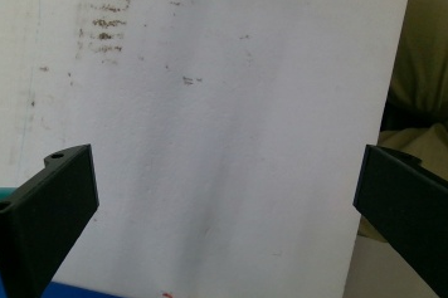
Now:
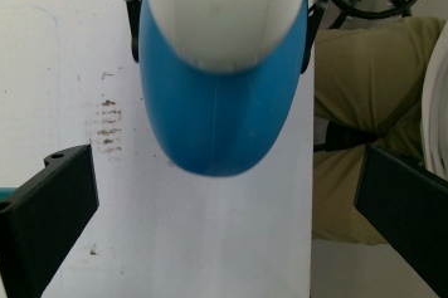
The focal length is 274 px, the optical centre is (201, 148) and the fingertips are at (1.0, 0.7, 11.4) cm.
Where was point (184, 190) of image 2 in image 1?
[198, 120]
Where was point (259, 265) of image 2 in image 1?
[283, 241]
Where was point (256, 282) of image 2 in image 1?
[274, 262]
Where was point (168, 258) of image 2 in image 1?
[160, 210]
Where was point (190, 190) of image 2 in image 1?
[207, 122]
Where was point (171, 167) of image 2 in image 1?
[187, 86]
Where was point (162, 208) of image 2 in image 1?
[165, 140]
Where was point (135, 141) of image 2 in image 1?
[142, 42]
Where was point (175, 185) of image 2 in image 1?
[187, 112]
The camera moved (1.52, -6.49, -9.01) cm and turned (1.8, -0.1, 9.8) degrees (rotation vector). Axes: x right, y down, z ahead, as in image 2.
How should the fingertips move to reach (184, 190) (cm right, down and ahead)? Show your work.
Match in image 1: (198, 120)
Lens distortion: small
Corrected for the turn = (198, 120) rotated by (-1.8, 0.1, -9.8) degrees = (195, 130)
Parallax in y = 130 - 190 = -60 px
Pixels from centre = 130 - 148 = -18 px
Depth = (focal length × move down - pixels from centre × move ahead) / parallax = (274 × (-6.49) - (-18) × (-9.01)) / (-60) = (-1778.26 - 162.18) / (-60) = -1940.44 / (-60) = 32.3 cm
Right of the camera = (x - centre x) × depth / focal length = (184 - 201) × 32.3 / 274 = -2.0 cm
Down from the camera = (y - centre y) × depth / focal length = (190 - 148) × 32.3 / 274 = 5.0 cm
Offset = (right, down, depth) - fingertips = (-2.0, 5.0, 32.3) - (1.0, 0.7, 11.4) = (-3.0, 4.3, 20.9) cm
Would the fingertips close on that exact spot? no
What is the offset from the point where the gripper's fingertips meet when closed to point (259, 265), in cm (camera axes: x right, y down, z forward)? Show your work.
Match in image 1: (283, 241)
Lens distortion: small
Corrected for the turn = (283, 241) rotated by (-1.8, 0.1, -9.8) degrees = (300, 235)
Parallax in x = 300 - 259 = 41 px
Pixels from centre = 300 - 201 = 99 px
Depth = (focal length × move right - pixels from centre × move ahead) / parallax = (274 × 1.52 - 99 × (-9.01)) / 41 = (416.48 - (-891.99)) / 41 = 1308.47 / 41 = 31.9 cm
Right of the camera = (x - centre x) × depth / focal length = (259 - 201) × 31.9 / 274 = 6.8 cm
Down from the camera = (y - centre y) × depth / focal length = (265 - 148) × 31.9 / 274 = 13.6 cm
Offset = (right, down, depth) - fingertips = (6.8, 13.6, 31.9) - (1.0, 0.7, 11.4) = (5.8, 12.9, 20.5) cm
Would the fingertips close on that exact spot? no
